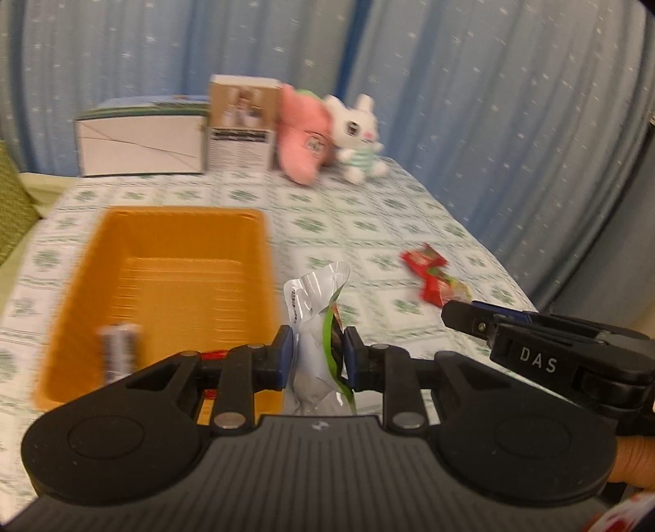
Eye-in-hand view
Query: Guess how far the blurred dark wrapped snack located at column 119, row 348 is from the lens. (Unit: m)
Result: about 0.238 m
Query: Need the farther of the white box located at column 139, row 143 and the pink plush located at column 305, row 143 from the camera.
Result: the pink plush
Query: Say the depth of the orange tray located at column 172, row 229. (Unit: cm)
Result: about 35.7 cm
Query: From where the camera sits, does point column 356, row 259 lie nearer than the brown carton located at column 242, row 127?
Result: yep
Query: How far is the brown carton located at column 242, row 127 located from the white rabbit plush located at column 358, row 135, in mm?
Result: about 236 mm
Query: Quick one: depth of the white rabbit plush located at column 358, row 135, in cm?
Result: about 59.0 cm
